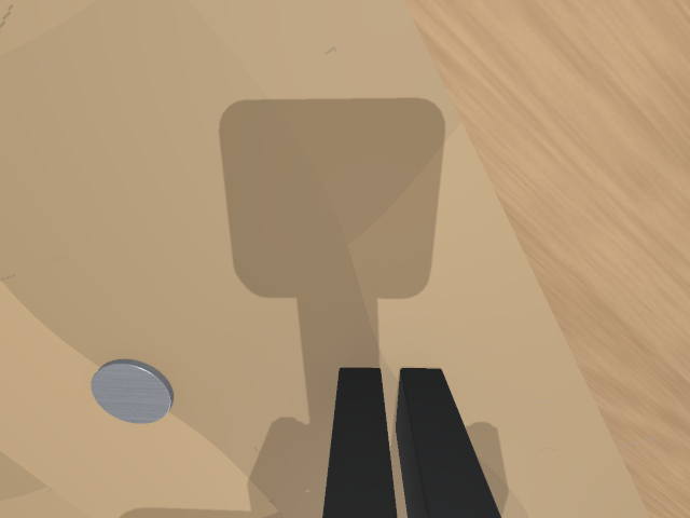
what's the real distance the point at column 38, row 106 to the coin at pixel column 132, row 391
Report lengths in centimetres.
Close to 6.4 centimeters.
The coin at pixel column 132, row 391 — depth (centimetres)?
Somewhere near 9.2 centimeters.
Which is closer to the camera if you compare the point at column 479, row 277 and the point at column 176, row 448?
The point at column 479, row 277, it seems.
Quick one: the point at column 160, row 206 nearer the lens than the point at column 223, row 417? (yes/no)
yes
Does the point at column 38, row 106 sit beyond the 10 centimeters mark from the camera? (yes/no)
no
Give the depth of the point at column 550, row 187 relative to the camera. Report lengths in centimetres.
It's about 7.0 centimeters away.
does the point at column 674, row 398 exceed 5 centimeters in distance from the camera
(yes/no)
yes
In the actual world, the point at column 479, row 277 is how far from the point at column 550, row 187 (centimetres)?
approx 2.1 centimeters
